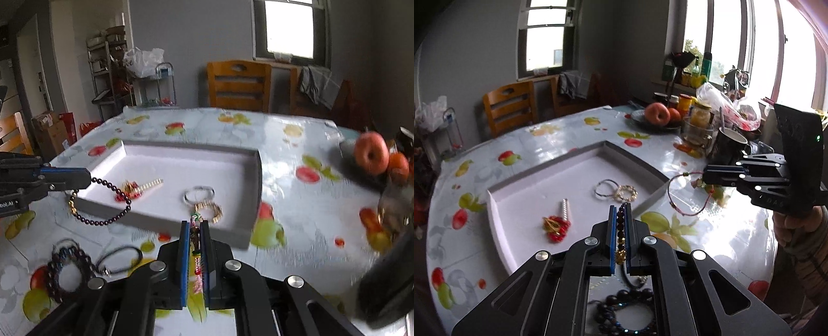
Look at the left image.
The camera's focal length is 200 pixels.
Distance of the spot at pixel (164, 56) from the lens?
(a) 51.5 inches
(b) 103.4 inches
a

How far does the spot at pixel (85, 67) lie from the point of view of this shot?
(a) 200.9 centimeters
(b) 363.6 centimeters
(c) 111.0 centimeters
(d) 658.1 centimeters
a

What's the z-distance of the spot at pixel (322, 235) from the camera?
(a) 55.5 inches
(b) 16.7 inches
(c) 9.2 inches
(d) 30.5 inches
c

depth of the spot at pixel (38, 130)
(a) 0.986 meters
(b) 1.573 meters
b

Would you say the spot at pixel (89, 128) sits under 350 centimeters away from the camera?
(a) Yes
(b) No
a

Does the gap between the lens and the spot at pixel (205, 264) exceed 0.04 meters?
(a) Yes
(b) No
a

